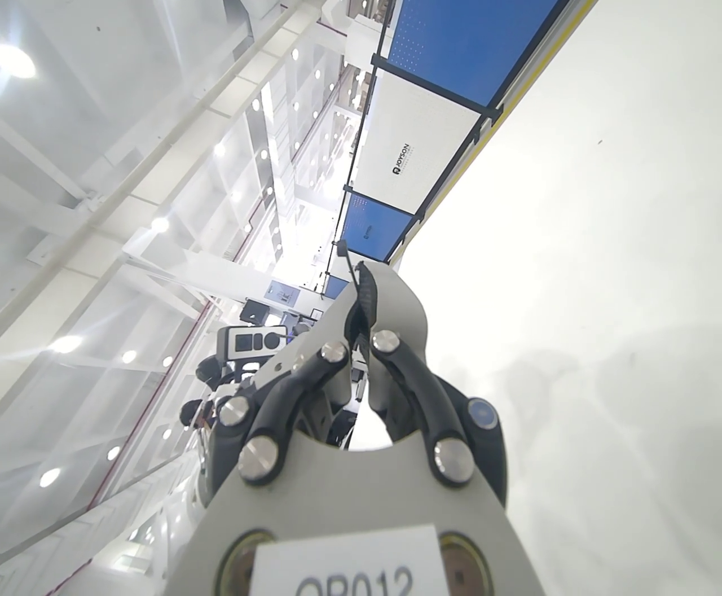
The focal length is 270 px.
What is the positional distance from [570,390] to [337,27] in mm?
9111

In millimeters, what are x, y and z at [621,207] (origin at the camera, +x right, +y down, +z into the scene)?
(172, -52, 171)

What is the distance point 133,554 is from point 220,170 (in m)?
8.528

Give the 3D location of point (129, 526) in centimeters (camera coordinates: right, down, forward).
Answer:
(-525.1, 536.1, 549.0)

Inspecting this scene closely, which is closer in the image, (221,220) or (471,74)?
(471,74)

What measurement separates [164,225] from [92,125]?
1.850 meters

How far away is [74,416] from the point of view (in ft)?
14.795

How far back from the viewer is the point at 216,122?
503.8cm

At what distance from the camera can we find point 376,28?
5.924m

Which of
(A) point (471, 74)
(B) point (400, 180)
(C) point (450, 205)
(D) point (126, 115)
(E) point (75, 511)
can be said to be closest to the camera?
(C) point (450, 205)

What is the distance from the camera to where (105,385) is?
497.5 centimetres

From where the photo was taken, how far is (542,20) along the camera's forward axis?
1620 millimetres

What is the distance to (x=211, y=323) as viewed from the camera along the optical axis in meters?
6.814

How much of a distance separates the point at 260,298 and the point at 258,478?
19.492 ft

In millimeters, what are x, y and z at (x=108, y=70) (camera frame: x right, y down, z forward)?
(-3763, -3120, 3620)

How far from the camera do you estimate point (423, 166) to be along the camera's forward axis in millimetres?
2680

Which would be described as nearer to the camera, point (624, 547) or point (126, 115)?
point (624, 547)

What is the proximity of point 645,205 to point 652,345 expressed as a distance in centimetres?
8.9

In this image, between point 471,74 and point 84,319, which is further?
point 84,319

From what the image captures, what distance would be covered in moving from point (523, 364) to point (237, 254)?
305.76 inches

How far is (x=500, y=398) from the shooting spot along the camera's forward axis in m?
0.213

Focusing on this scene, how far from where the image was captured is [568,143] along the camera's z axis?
244 mm

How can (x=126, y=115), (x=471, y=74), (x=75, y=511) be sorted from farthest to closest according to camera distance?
(x=75, y=511) → (x=126, y=115) → (x=471, y=74)
